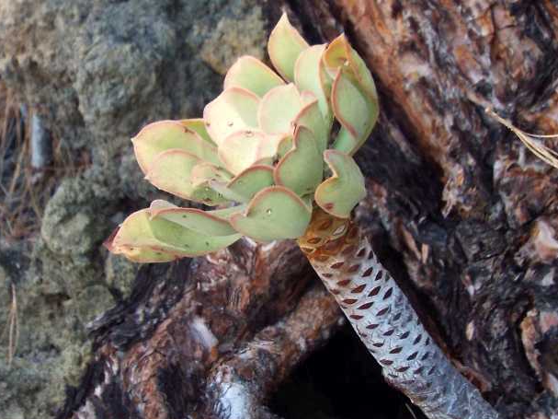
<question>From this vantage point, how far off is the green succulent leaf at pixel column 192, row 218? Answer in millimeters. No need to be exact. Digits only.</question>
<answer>624</answer>
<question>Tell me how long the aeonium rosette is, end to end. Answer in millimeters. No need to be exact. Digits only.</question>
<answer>142</answer>
